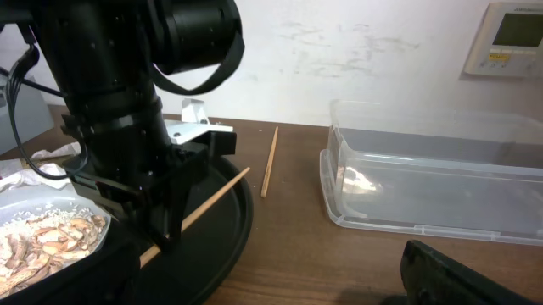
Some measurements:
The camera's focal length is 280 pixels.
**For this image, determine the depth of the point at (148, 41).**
About 18.1 cm

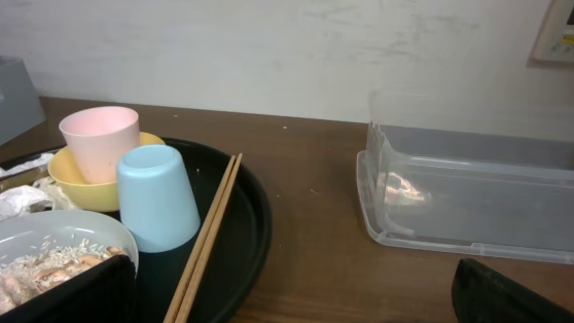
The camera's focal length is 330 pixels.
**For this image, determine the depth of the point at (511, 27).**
About 50.2 cm

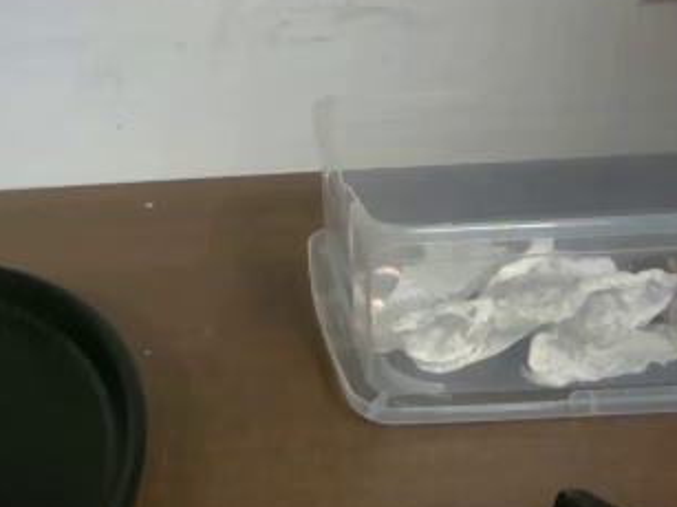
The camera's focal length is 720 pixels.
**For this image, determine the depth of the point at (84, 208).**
About 56.3 cm

